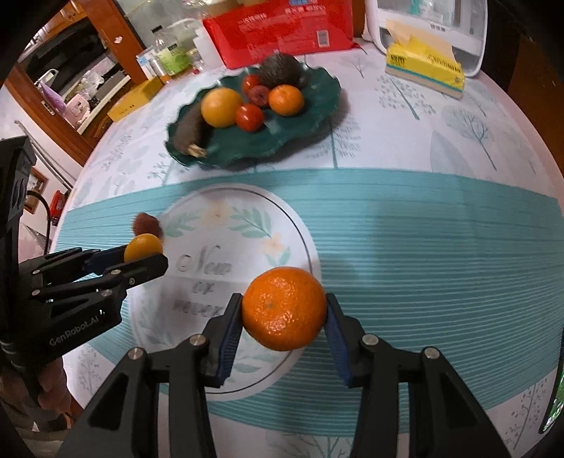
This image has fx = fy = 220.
Looking at this photo, what's the depth of pixel (264,385)? Answer: 13.4 cm
The orange tangerine at (283,306): more than 4.7 cm from the lens or not? (Use 'null' if it's out of view.) Answer: yes
